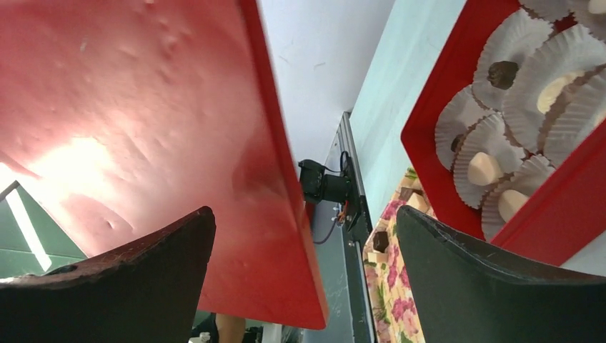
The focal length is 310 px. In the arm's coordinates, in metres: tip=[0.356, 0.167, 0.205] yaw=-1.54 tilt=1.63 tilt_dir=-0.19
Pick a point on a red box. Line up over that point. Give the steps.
Red box: pixel (558, 223)
Going straight down, the gripper lands at: (304, 208)
Gap right in the image ≈ 0.006 m
Gap up in the image ≈ 0.025 m (measured in the arm's xy plane; from this camera angle, the point appears below the landing spot)
Image right, in the arm's axes = (cos(yaw), sin(yaw)) = (cos(-1.54), sin(-1.54)) = (0.031, -1.000)
Image up, in the arm's axes = (-sin(yaw), cos(yaw)) = (1.000, 0.031)
Move = gap right × image right + gap up × image up = 0.006 × (0.031, -1.000) + 0.025 × (1.000, 0.031) = (0.025, -0.005) m
Target = tip + move = (0.356, 0.167) + (0.025, -0.005) = (0.381, 0.162) m
Length of the move = √(0.025² + (-0.005)²) = 0.025 m
Lined up to begin with (within 0.02 m)? 0.025 ≥ 0.02, so no
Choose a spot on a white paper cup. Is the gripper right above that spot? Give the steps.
White paper cup: pixel (520, 35)
Going straight down, the gripper lands at: (304, 208)
Gap right in the image ≈ 0.083 m
Gap up in the image ≈ 0.195 m
Image right, in the arm's axes = (cos(yaw), sin(yaw)) = (cos(-1.54), sin(-1.54)) = (0.031, -1.000)
Image up, in the arm's axes = (-sin(yaw), cos(yaw)) = (1.000, 0.031)
Move = gap right × image right + gap up × image up = 0.083 × (0.031, -1.000) + 0.195 × (1.000, 0.031) = (0.198, -0.077) m
Target = tip + move = (0.356, 0.167) + (0.198, -0.077) = (0.554, 0.090) m
Length of the move = √(0.198² + (-0.077)²) = 0.212 m
Lined up (within 0.02 m)? 0.212 ≥ 0.02, so no
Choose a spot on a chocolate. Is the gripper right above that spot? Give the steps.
Chocolate: pixel (504, 69)
Going straight down, the gripper lands at: (304, 208)
Gap right in the image ≈ 0.053 m
Gap up in the image ≈ 0.186 m
Image right, in the arm's axes = (cos(yaw), sin(yaw)) = (cos(-1.54), sin(-1.54)) = (0.031, -1.000)
Image up, in the arm's axes = (-sin(yaw), cos(yaw)) = (1.000, 0.031)
Move = gap right × image right + gap up × image up = 0.053 × (0.031, -1.000) + 0.186 × (1.000, 0.031) = (0.188, -0.047) m
Target = tip + move = (0.356, 0.167) + (0.188, -0.047) = (0.544, 0.120) m
Length of the move = √(0.188² + (-0.047)²) = 0.194 m
Lined up (within 0.02 m)? 0.194 ≥ 0.02, so no
